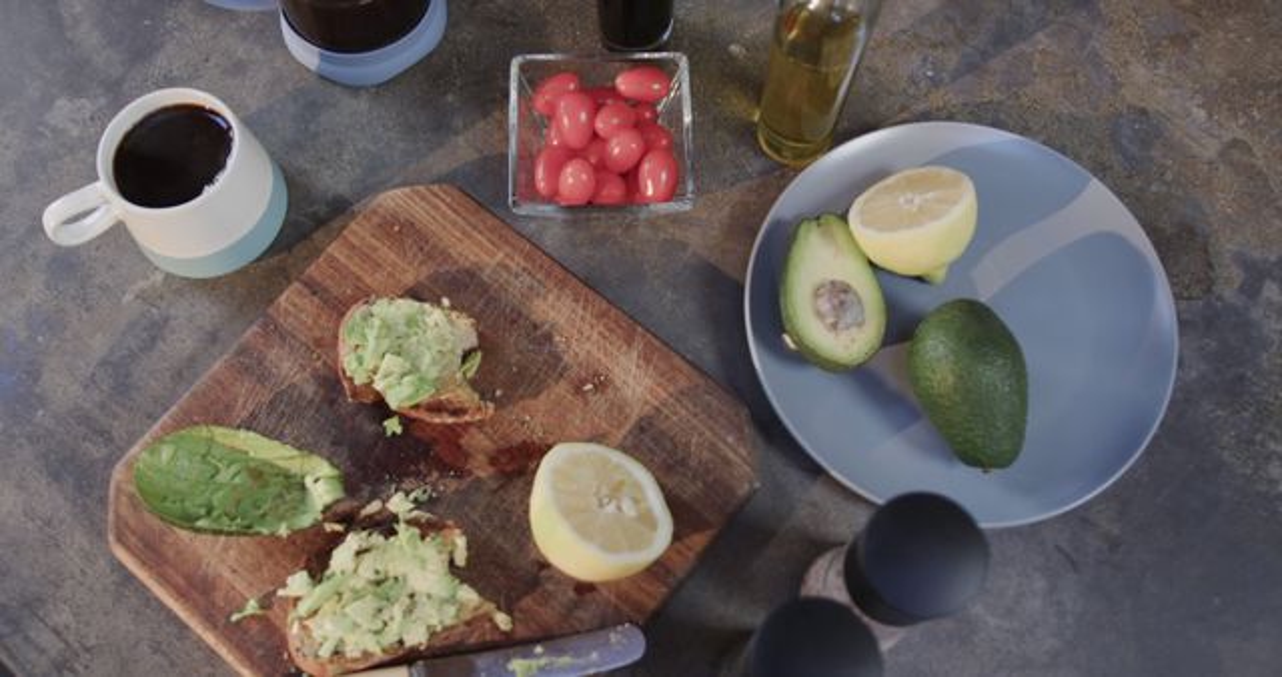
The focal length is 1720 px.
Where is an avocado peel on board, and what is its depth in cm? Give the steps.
Location: (235, 481)
Edges: (135, 471), (341, 493)
Apparent span = √((341 - 135)² + (493 - 471)²) = 207 px
True span ≈ 11.7 cm
Depth = focal length × true span / apparent span = 1720 × 11.7 / 207 = 97.2 cm
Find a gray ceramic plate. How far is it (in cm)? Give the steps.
Location: (1030, 287)
Edges: (750, 287), (1174, 359)
Apparent span = √((1174 - 750)² + (359 - 287)²) = 430 px
True span ≈ 25.6 cm
Depth = focal length × true span / apparent span = 1720 × 25.6 / 430 = 102.4 cm
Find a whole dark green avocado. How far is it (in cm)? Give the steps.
Location: (972, 381)
Edges: (946, 303), (1000, 467)
Apparent span = √((1000 - 946)² + (467 - 303)²) = 173 px
True span ≈ 9.6 cm
Depth = focal length × true span / apparent span = 1720 × 9.6 / 173 = 95.4 cm
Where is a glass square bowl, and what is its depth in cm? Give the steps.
Location: (591, 77)
Edges: (507, 137), (692, 119)
Apparent span = √((692 - 507)² + (137 - 119)²) = 186 px
True span ≈ 11.6 cm
Depth = focal length × true span / apparent span = 1720 × 11.6 / 186 = 107.3 cm
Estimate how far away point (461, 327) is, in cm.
100.5
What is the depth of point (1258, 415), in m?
1.046
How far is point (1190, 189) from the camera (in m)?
1.087
